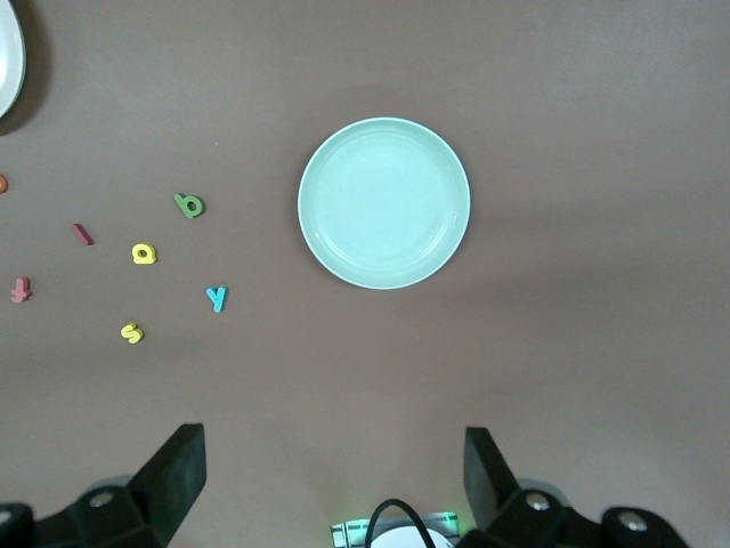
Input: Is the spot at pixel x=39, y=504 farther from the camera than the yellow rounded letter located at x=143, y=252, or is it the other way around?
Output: the spot at pixel x=39, y=504
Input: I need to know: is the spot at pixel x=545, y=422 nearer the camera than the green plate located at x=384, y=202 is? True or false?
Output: false
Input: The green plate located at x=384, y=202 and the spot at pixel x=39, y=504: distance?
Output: 68.5 cm
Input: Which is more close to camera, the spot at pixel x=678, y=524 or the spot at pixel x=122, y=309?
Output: the spot at pixel x=122, y=309
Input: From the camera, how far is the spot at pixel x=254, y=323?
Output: 57.9 cm
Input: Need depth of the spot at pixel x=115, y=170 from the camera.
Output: 51.6 cm
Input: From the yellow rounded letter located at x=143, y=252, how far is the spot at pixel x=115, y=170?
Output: 10.1 cm
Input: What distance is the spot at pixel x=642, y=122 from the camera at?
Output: 51.2 cm
